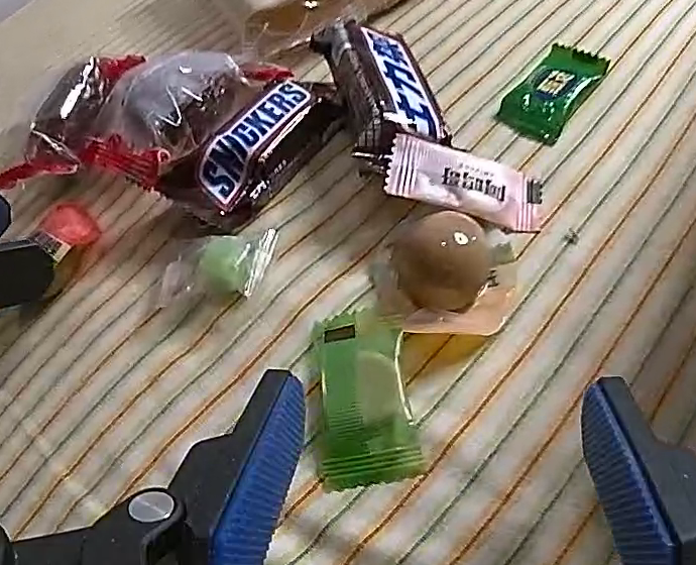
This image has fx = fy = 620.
pixel (x=79, y=70) observed depth: 22.6 cm
pixel (x=202, y=293) compared to pixel (x=587, y=507), nearer: pixel (x=587, y=507)
depth of pixel (x=241, y=334): 17.8 cm
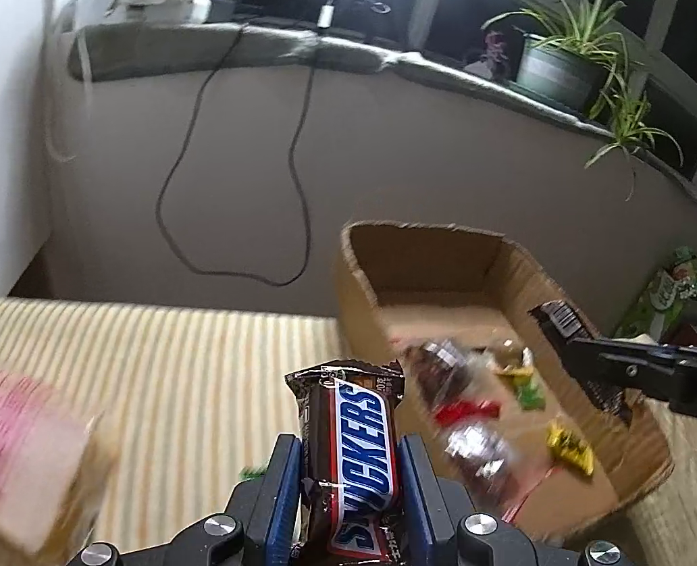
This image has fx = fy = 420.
pixel (x=209, y=248) observed depth: 60.0 cm
pixel (x=62, y=332) compared to pixel (x=182, y=173), nearer: pixel (x=62, y=332)
depth of pixel (x=106, y=468): 17.5 cm
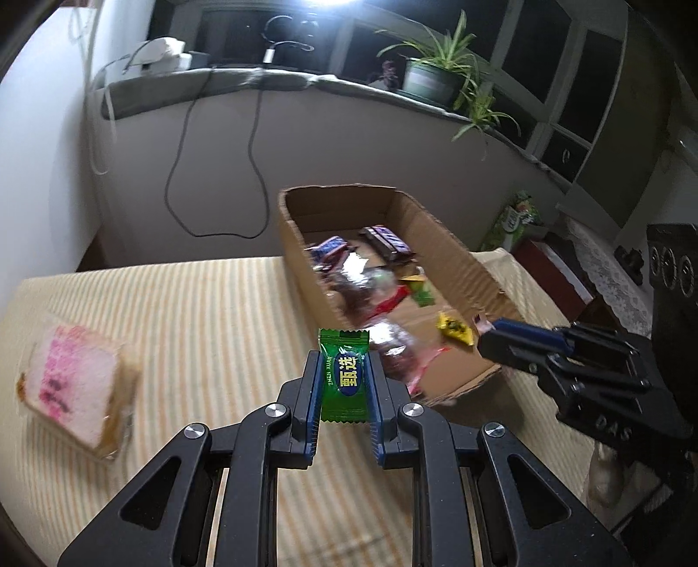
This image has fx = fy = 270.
pixel (x=213, y=221) observed depth: 53.0 cm
pixel (x=161, y=428) compared to pixel (x=389, y=156), nearer: pixel (x=161, y=428)
depth of pixel (x=329, y=93): 41.5 cm
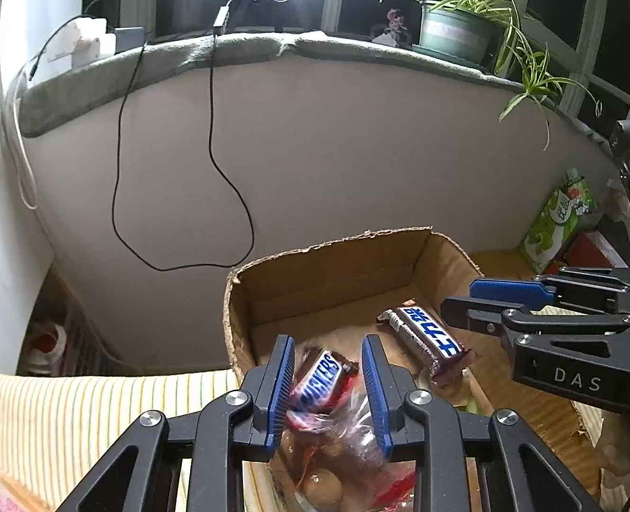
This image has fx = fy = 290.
pixel (x=155, y=119) observed depth: 31.4 cm
pixel (x=184, y=180) compared to pixel (x=357, y=168), nearer: pixel (x=184, y=180)
depth of pixel (x=273, y=423): 7.1 cm
